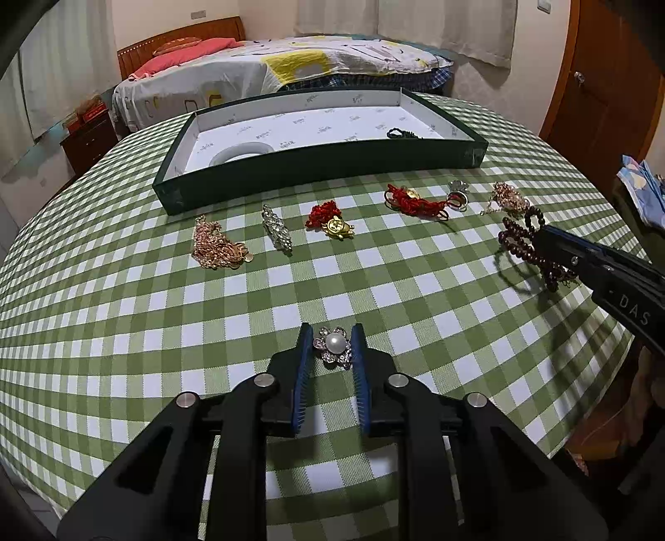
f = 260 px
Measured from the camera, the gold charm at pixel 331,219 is 7 in away.
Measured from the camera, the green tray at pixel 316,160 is 8 in away.
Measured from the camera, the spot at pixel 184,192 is 7 in away.
